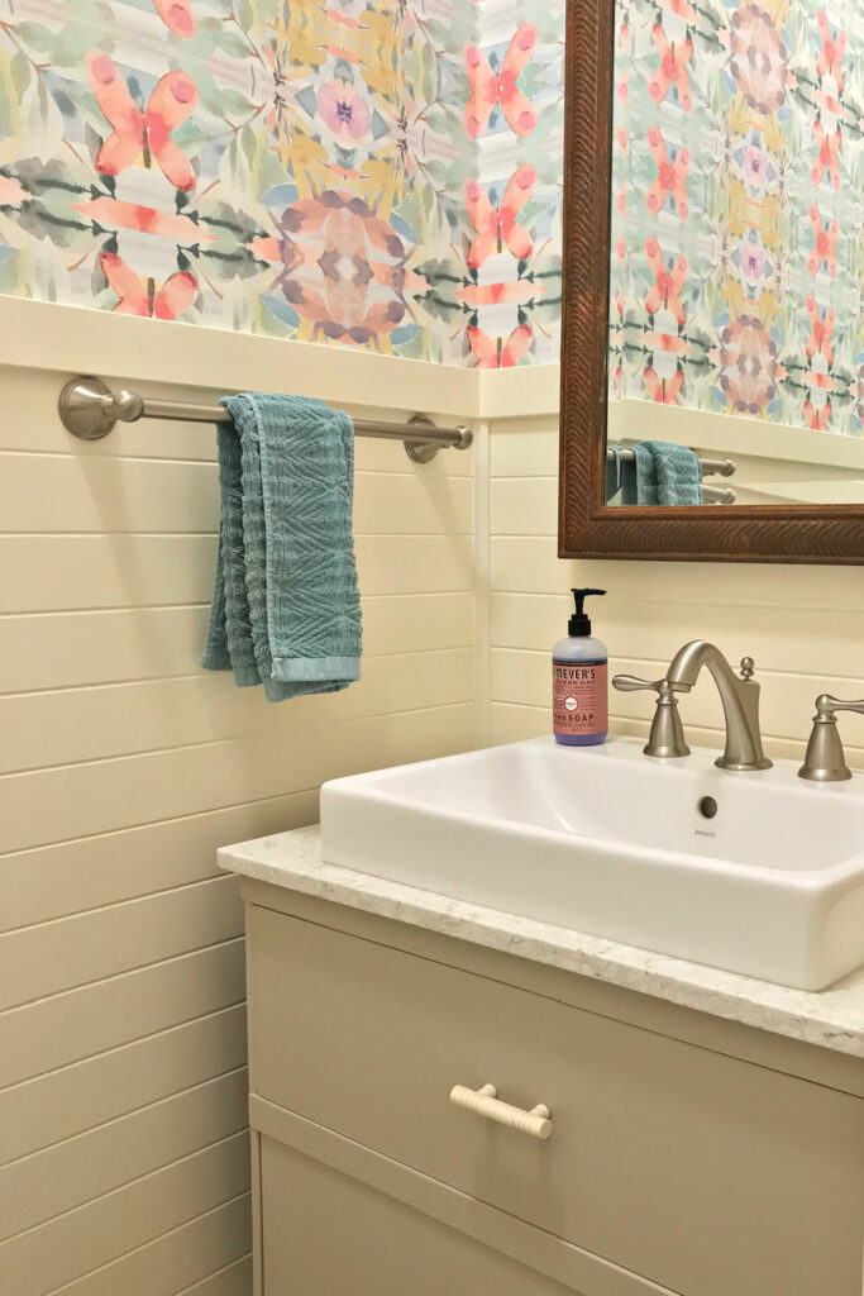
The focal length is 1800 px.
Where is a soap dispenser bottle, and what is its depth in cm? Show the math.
Position in the image: (581, 682)
Endpoints: (580, 746), (581, 590)
Size in pixels = √((581 − 580)² + (746 − 590)²) = 156 px
True size ≈ 19.2 cm
Distance = focal length × true size / size in pixels = 1800 × 19.2 / 156 = 221.5 cm
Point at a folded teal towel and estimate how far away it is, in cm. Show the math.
Position in the image: (286, 548)
Endpoints: (281, 398), (289, 696)
Size in pixels = √((289 − 281)² + (696 − 398)²) = 298 px
True size ≈ 34.1 cm
Distance = focal length × true size / size in pixels = 1800 × 34.1 / 298 = 206.0 cm
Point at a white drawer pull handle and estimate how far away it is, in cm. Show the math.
Position in the image: (502, 1110)
Endpoints: (449, 1091), (550, 1128)
Size in pixels = √((550 − 449)² + (1128 − 1091)²) = 108 px
True size ≈ 10.7 cm
Distance = focal length × true size / size in pixels = 1800 × 10.7 / 108 = 178.3 cm
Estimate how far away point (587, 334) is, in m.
2.25
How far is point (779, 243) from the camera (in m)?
2.10
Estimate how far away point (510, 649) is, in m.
2.45
